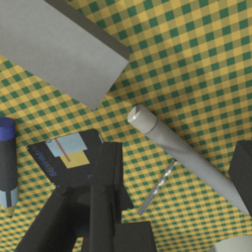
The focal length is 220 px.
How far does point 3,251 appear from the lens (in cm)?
23.4

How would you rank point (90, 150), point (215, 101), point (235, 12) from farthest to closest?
point (90, 150) > point (215, 101) > point (235, 12)

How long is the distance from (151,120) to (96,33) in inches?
2.15

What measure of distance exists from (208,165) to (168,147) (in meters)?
0.034

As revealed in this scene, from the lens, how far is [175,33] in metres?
0.108

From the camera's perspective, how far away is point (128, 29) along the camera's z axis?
0.108 meters

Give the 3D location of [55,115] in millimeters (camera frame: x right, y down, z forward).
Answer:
(-45, -6, 138)

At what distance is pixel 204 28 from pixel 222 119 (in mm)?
56

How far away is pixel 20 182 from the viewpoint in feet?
0.569

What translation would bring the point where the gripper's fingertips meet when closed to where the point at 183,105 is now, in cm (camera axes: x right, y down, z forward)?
(0.5, -3.1, 0.7)

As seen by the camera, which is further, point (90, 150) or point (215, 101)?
point (90, 150)

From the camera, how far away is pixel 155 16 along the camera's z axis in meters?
0.104

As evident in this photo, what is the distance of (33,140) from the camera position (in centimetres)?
15.0

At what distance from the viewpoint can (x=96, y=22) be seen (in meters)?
0.107

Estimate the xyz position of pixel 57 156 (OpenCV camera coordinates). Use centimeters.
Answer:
(-4.9, 2.2, 15.5)

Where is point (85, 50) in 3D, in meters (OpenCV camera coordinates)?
(-0.018, -0.033, 0.094)

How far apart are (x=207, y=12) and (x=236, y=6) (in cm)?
1.3

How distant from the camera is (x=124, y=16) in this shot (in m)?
0.105

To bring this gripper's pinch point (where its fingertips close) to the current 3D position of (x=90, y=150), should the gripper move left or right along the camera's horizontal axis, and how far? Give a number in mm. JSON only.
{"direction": "left", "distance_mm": 54}

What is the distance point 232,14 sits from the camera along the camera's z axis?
0.102 m

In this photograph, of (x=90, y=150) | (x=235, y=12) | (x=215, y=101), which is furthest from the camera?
(x=90, y=150)

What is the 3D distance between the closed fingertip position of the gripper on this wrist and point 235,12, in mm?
79

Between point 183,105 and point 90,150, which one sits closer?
point 183,105

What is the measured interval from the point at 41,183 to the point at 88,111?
79mm
